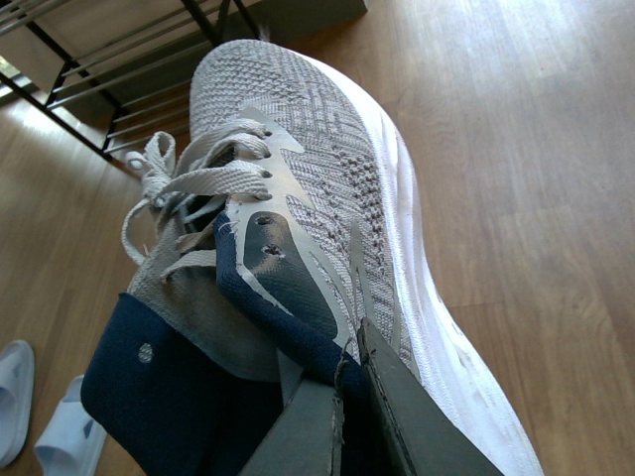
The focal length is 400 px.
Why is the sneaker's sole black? The sneaker's sole is actually white, not black.
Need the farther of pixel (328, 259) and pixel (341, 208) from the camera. pixel (341, 208)
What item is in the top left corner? Rack
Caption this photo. A gripper reaches into a grey knit sneaker with a navy lining above a wooden floor.
